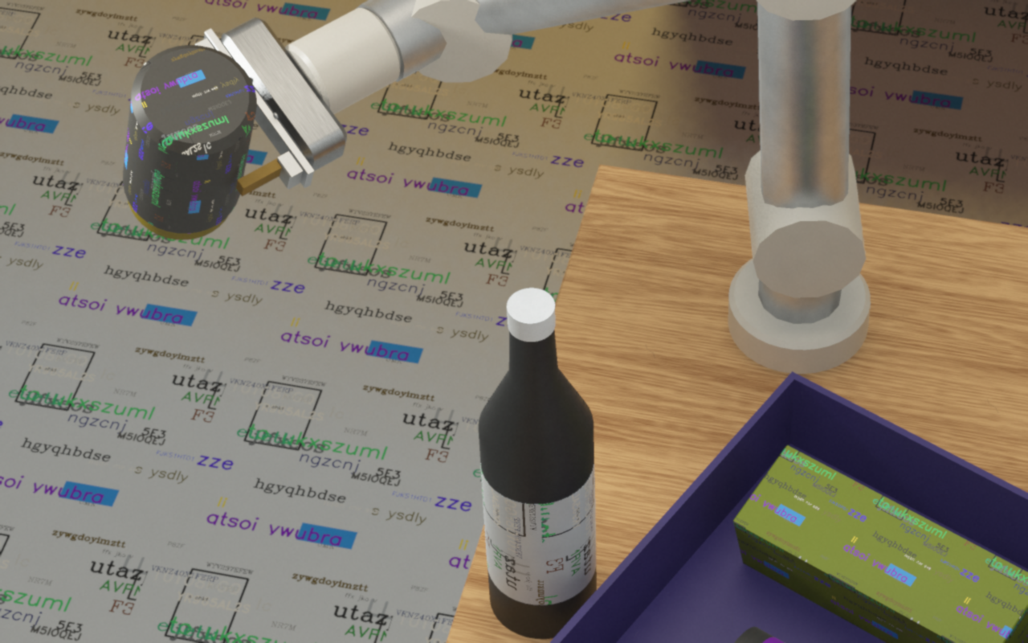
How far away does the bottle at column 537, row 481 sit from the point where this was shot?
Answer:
~1.77 m
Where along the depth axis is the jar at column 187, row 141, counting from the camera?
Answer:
~1.85 m
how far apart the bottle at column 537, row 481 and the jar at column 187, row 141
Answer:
~0.34 m
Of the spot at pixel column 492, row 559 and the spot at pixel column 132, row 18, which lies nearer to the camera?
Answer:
The spot at pixel column 492, row 559
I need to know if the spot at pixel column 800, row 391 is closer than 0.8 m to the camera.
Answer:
No
